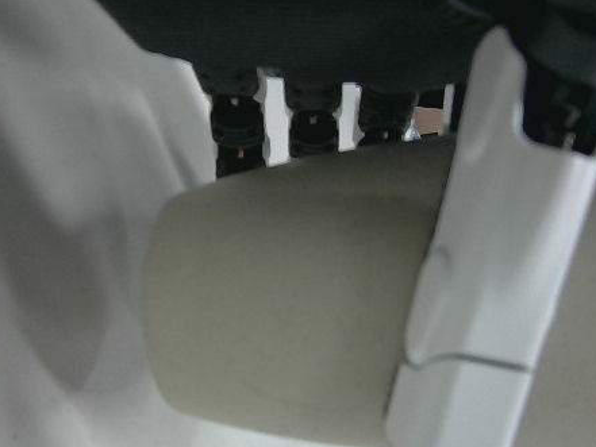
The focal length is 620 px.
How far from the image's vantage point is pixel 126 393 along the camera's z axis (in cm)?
16.3

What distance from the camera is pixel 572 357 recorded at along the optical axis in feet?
0.33

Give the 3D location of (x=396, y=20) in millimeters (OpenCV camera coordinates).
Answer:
(13, -27, 85)

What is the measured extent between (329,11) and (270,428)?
77 millimetres

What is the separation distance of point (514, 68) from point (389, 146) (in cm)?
5.0

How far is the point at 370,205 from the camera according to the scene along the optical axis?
4.35 inches

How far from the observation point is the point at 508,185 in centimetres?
7.6

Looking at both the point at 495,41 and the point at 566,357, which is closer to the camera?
the point at 495,41

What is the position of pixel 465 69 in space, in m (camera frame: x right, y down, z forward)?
(0.025, -0.023, 0.095)

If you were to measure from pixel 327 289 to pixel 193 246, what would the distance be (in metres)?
0.03

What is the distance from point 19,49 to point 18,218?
1.58 inches

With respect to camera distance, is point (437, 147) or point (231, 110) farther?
point (231, 110)

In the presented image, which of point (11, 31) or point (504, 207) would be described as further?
point (11, 31)

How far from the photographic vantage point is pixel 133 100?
19.2 cm

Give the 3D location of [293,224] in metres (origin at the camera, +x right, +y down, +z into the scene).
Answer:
(-0.001, 0.000, 0.114)

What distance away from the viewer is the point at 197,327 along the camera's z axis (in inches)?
4.68

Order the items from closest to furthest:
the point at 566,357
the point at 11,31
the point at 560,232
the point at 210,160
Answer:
1. the point at 560,232
2. the point at 566,357
3. the point at 11,31
4. the point at 210,160

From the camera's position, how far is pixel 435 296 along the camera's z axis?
8.4cm

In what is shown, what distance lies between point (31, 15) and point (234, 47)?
0.08m

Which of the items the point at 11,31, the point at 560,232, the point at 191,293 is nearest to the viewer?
the point at 560,232

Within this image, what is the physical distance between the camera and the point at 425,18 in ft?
0.28

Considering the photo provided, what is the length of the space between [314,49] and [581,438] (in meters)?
0.08

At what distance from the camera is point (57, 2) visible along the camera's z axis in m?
0.16
